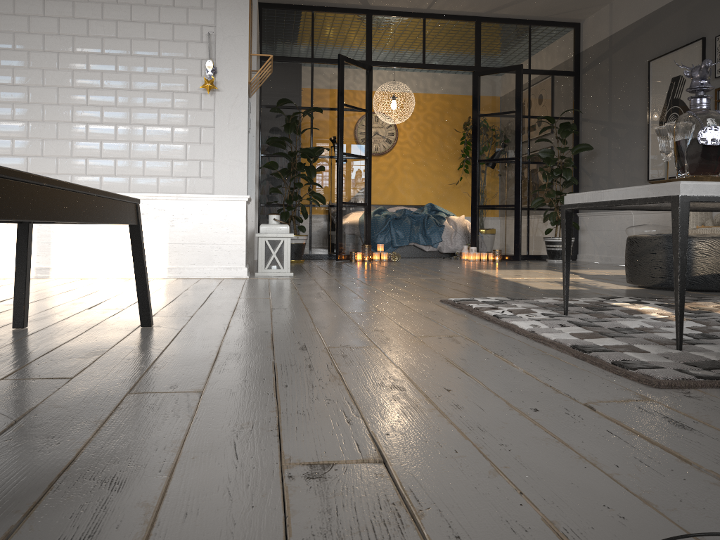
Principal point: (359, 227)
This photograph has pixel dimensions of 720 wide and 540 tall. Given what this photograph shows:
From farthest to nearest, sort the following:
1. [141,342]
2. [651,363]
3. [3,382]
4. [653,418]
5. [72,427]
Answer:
[141,342] → [651,363] → [3,382] → [653,418] → [72,427]

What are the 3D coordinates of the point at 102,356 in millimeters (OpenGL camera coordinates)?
(-711, -355, -1717)

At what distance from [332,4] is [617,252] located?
4.33 m

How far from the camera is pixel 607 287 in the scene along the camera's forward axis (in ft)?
13.2

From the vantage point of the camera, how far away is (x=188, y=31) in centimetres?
440

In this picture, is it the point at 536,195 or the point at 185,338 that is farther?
the point at 536,195

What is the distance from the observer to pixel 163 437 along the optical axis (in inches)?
41.5

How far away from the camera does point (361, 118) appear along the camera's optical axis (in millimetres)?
7276

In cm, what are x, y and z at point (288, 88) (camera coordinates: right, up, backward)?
(-84, 163, -731)

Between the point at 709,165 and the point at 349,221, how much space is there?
5.34 metres

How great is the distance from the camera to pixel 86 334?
6.79ft

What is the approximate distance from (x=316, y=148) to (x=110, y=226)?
9.62 ft

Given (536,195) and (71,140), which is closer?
(71,140)

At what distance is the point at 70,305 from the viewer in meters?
2.81

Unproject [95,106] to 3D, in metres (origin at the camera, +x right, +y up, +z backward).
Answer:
(-1.83, 0.84, -4.31)

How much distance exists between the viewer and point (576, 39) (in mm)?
7835

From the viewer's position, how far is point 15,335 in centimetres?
202

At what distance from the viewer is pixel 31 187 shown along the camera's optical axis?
118 centimetres

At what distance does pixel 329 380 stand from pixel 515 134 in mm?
6308

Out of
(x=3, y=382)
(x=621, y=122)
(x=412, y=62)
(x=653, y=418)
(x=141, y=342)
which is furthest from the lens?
(x=412, y=62)

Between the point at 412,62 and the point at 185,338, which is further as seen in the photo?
the point at 412,62

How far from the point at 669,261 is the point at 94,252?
149 inches

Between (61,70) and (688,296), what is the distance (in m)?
4.24
